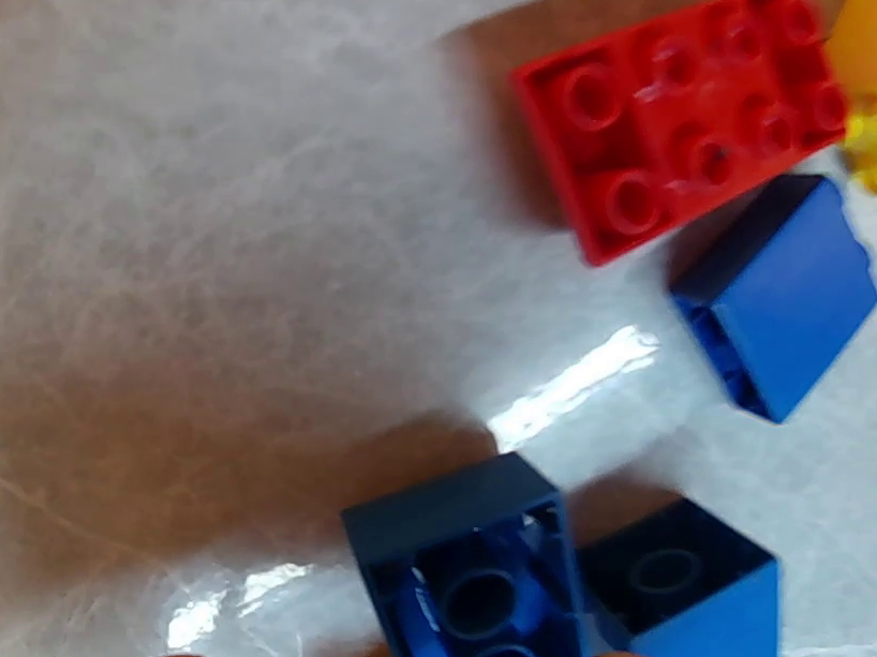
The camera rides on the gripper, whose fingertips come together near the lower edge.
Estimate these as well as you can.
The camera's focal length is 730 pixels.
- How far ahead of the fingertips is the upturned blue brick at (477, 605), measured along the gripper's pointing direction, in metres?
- 0.014 metres
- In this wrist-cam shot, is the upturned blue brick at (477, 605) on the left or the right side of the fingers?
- right
